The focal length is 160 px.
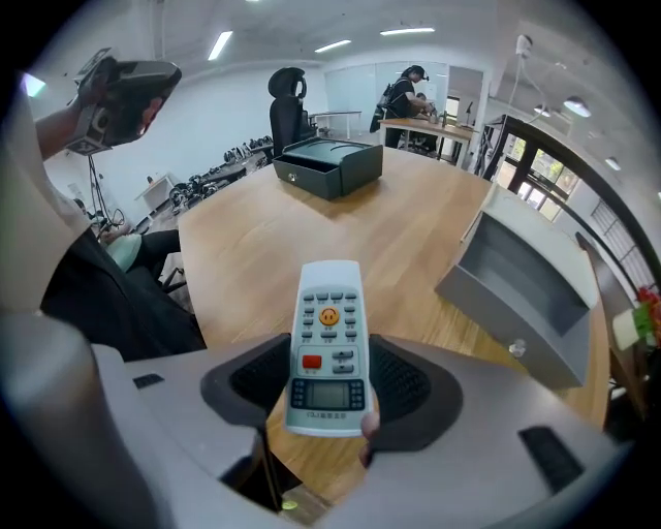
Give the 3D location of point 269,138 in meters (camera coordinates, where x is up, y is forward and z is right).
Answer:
(3.927, 4.032, -2.012)

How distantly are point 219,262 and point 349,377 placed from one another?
0.27 metres

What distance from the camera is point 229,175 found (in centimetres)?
67.5

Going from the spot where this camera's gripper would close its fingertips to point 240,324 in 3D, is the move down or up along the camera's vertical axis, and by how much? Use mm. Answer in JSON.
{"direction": "down", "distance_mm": 28}

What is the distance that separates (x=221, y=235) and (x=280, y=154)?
642 mm

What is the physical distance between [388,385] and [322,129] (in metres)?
6.17

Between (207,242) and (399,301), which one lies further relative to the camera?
(207,242)

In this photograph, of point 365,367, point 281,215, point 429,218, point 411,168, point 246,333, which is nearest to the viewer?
point 365,367

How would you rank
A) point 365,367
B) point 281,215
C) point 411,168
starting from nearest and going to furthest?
point 365,367 → point 281,215 → point 411,168

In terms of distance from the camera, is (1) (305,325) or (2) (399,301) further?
(2) (399,301)

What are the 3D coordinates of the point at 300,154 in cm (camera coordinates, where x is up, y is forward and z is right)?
(27.3, 34.8, -8.1)

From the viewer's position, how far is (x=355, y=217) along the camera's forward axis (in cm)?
27.5

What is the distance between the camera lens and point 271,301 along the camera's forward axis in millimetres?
189

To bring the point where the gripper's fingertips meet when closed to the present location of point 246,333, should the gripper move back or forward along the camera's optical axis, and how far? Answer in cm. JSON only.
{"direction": "forward", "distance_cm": 5.8}

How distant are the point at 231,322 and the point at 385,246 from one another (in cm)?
24.1

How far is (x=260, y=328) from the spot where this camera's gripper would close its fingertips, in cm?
10.3

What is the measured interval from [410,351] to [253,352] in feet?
0.25

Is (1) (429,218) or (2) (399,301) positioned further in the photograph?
(1) (429,218)

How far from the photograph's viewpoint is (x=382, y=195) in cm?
31.6

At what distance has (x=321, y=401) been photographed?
0.238 feet

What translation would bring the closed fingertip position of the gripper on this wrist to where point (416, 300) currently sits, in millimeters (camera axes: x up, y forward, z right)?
(6, 65, 110)

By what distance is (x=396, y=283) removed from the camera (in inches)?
7.42

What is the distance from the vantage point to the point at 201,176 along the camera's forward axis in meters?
3.36

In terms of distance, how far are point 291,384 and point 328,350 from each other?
0.107 feet

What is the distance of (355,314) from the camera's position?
0.11 meters

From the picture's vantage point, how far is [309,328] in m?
0.10

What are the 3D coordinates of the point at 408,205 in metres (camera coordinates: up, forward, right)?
(0.115, 0.289, 0.157)
